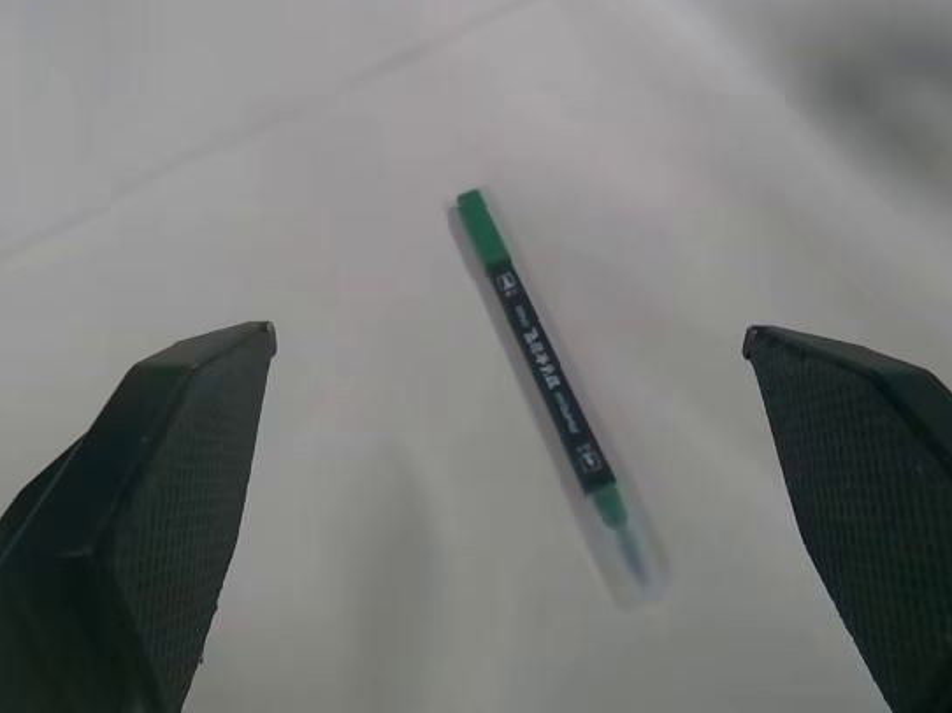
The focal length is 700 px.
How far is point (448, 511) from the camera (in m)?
0.20
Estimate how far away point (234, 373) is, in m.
0.09
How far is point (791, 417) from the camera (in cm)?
9.1
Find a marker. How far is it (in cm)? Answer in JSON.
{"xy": [594, 475], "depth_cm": 20.2}
